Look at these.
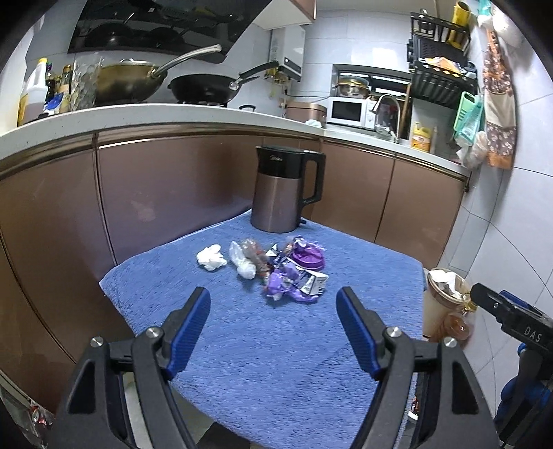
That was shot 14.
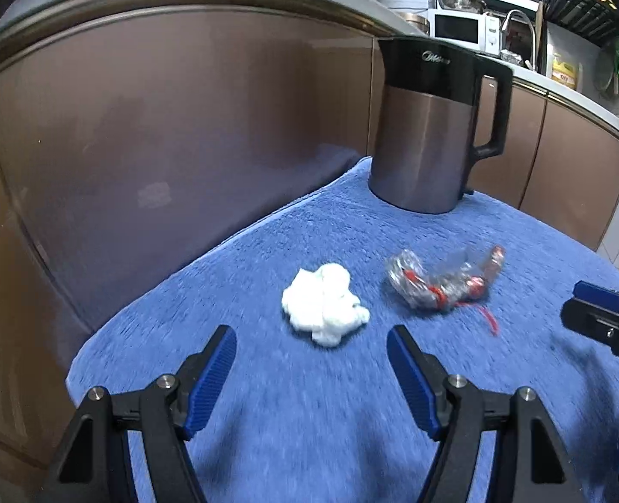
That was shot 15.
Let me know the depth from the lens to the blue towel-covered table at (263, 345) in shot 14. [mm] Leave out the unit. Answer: 273
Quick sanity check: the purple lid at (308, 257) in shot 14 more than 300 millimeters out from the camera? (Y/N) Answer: Y
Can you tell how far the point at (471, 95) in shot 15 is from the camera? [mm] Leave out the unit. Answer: 249
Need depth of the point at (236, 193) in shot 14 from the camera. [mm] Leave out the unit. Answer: 681
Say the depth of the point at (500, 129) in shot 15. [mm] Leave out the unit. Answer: 276
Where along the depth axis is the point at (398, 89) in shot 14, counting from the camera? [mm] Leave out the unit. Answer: 1269
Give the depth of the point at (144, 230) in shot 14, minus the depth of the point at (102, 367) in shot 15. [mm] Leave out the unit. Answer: 286
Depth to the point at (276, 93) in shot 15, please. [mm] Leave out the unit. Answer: 270
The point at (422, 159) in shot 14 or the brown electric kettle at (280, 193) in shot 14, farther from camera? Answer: point at (422, 159) in shot 14
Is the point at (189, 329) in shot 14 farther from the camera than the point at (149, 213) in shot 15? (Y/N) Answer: N
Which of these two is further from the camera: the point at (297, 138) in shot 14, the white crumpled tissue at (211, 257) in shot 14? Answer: point at (297, 138) in shot 14
